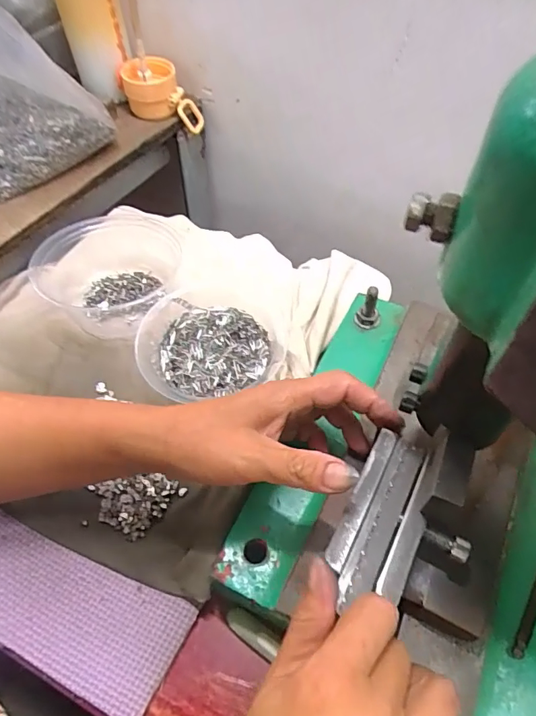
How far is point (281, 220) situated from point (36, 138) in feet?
1.379

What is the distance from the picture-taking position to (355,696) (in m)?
0.179

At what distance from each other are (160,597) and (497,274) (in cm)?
29.1

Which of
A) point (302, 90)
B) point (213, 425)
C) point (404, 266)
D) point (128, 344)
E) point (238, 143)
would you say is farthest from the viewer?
point (404, 266)

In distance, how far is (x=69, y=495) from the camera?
14.17 inches

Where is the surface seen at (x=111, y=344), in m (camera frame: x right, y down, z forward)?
(-0.147, -0.013, 0.446)

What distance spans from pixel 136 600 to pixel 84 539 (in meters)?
0.058

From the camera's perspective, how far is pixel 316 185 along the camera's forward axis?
0.749m

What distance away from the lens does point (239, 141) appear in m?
0.718

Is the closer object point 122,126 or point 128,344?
point 128,344

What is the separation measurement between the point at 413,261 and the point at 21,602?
72.8 cm

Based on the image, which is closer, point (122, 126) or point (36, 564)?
point (36, 564)

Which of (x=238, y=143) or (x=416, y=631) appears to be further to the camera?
(x=238, y=143)

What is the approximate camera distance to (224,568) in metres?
0.287

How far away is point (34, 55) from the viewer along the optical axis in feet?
1.474

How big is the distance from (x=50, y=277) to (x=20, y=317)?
0.177ft

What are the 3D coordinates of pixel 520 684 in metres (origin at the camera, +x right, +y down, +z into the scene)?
(0.134, 0.173, 0.253)

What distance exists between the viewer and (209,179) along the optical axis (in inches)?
30.90

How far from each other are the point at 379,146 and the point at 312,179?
0.435ft

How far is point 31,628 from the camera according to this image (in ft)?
1.024

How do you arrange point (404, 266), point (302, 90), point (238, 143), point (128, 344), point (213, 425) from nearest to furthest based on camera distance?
point (213, 425)
point (128, 344)
point (302, 90)
point (238, 143)
point (404, 266)

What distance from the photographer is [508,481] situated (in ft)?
0.944

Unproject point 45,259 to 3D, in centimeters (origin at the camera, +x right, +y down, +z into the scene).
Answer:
(-22.0, -9.8, 47.1)
